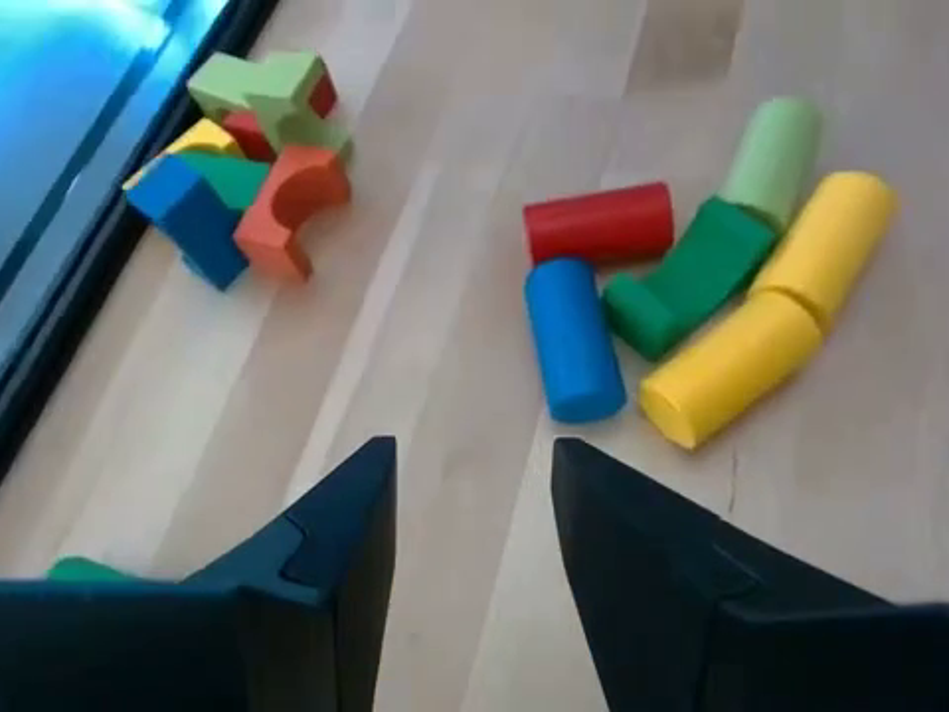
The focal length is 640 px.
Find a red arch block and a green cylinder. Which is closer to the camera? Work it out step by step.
Red arch block: pixel (305, 188), depth ≈ 32.3 cm
Green cylinder: pixel (772, 169), depth ≈ 25.4 cm
Depths: 25.4 < 32.3
Closer to the camera: green cylinder
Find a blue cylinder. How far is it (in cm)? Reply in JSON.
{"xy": [586, 396], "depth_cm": 23.3}
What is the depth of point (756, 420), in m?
0.24
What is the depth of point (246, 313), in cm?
32.0
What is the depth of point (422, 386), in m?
0.28
